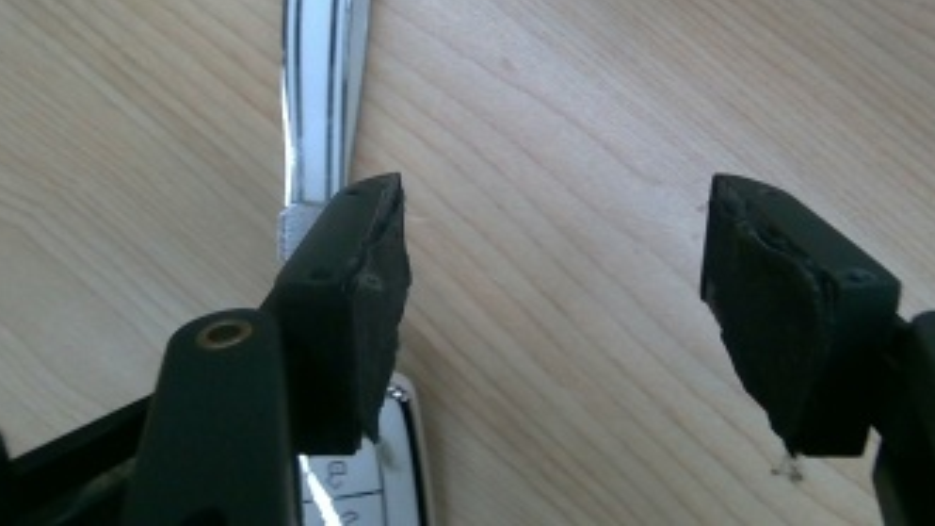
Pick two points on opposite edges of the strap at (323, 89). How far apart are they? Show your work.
Real span ≈ 1.9 cm
Edges: (283, 88), (359, 90)
Apparent span = sqrt((359 - 283)^2 + (90 - 88)^2) = 76 px
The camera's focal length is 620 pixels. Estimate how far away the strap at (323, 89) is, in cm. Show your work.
Distance from the camera = focal length * real span / apparent span = 620 * 1.9 / 76 = 15.5 cm
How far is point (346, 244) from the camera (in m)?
0.079
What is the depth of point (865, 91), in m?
0.168
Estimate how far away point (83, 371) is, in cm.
15.8
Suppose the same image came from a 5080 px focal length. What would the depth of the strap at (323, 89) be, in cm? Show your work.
Distance from the camera = focal length * real span / apparent span = 5080 * 1.9 / 76 = 127.0 cm
